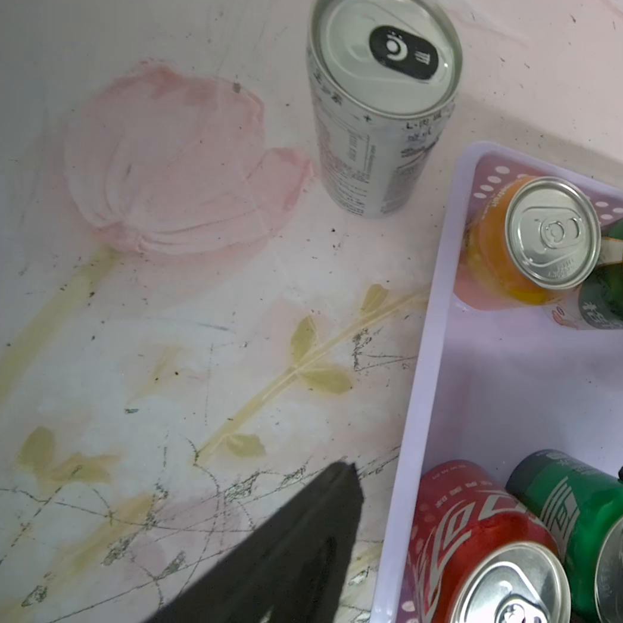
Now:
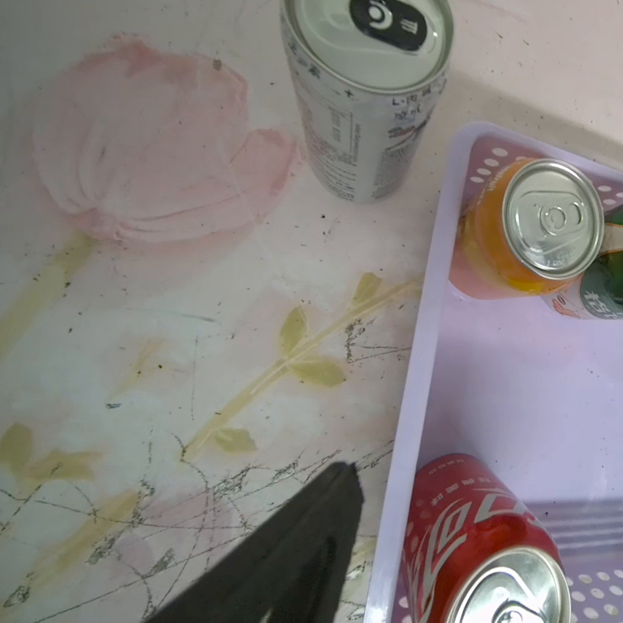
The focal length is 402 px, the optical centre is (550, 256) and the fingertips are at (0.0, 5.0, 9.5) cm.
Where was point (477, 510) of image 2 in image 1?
[480, 509]
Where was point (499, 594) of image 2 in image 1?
[502, 587]
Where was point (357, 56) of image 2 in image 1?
[376, 84]
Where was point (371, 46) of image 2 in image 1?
[388, 75]
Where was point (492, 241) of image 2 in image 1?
[495, 254]
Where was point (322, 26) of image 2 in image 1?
[344, 58]
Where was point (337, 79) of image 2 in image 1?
[357, 105]
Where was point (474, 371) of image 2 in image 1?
[477, 380]
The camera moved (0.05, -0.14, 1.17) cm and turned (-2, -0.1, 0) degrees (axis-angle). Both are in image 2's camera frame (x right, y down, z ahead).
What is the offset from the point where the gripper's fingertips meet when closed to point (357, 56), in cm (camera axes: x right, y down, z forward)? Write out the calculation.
Match in image 1: (376, 84)
Lens distortion: small
With the camera's turn undone = (376, 84) rotated by (2, 0.1, 0) degrees = (374, 67)
Shift in x = 374 − 357 = 17 px
Pixels from centre = 374 − 550 = -176 px
Depth = (focal length × move right − pixels from centre × move ahead) / shift = (402 × 0.05 − (-176) × 1.17) / 17 = (20.1 − (-205.92)) / 17 = 226.02 / 17 = 13.3 cm
Right of the camera ≈ -6.4 cm
Down from the camera ≈ -6.2 cm
From the fingertips = (right, down, depth) − fingertips = (-6.4, -6.2, 13.3) − (0.0, 5.0, 9.5) = (-6.4, -11.2, 3.8) cm
Between the fingers? no
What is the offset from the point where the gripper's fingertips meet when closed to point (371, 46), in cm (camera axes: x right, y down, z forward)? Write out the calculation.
Match in image 1: (388, 75)
Lens distortion: small
With the camera's turn undone = (388, 75) rotated by (2, 0.1, 0) degrees = (386, 58)
Shift in x = 386 − 371 = 15 px
Pixels from centre = 386 − 550 = -164 px
Depth = (focal length × move right − pixels from centre × move ahead) / shift = (402 × 0.05 − (-164) × 1.17) / 15 = (20.1 − (-191.88)) / 15 = 211.98 / 15 = 14.1 cm
Right of the camera ≈ -6.3 cm
Down from the camera ≈ -6.9 cm
From the fingertips = (right, down, depth) − fingertips = (-6.3, -6.9, 14.1) − (0.0, 5.0, 9.5) = (-6.3, -11.9, 4.6) cm
Between the fingers? no
